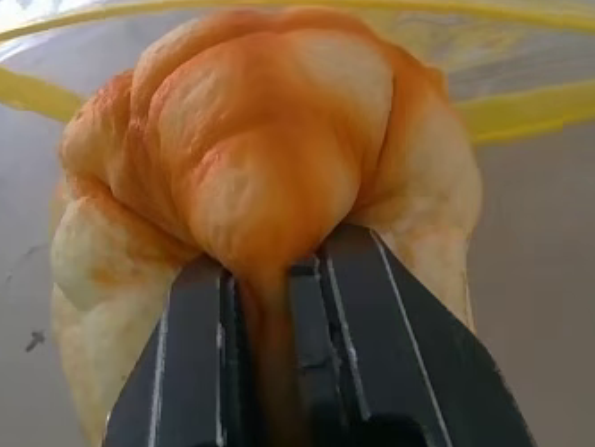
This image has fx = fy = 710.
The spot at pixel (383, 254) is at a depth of 3.2 inches.
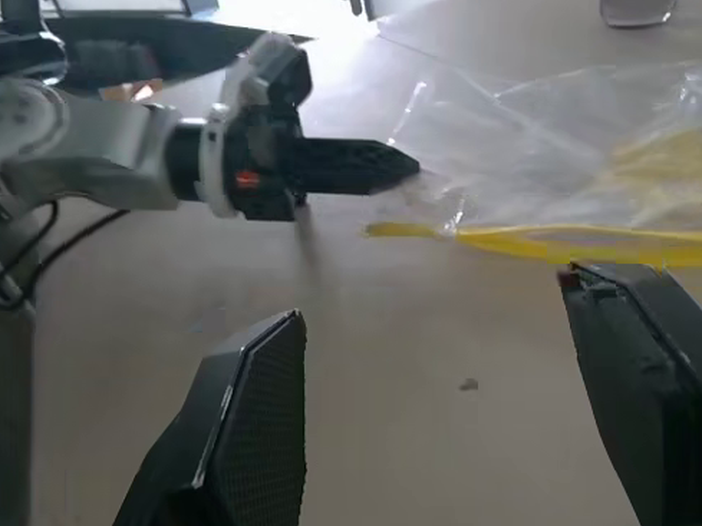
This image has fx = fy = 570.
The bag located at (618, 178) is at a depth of 14.2 inches.
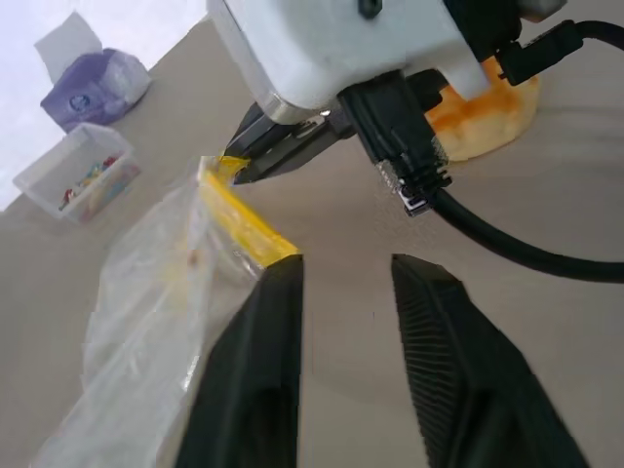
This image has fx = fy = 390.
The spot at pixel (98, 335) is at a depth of 10.2 inches.
